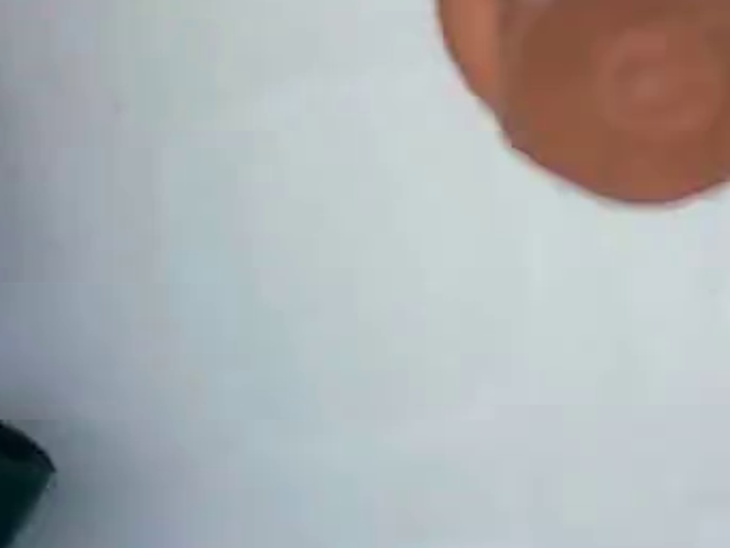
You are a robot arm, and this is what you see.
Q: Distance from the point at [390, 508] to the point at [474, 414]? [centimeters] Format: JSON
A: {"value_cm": 3.7}
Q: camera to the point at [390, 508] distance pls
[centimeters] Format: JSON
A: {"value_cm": 29.6}
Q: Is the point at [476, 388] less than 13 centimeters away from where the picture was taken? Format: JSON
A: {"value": false}
